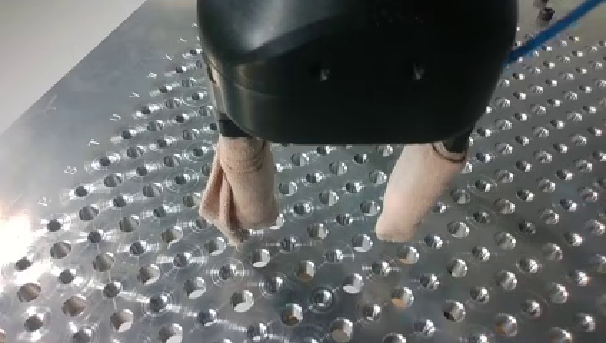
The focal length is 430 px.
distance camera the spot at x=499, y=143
234 mm
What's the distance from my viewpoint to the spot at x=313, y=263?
184 mm
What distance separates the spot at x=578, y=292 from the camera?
179 mm
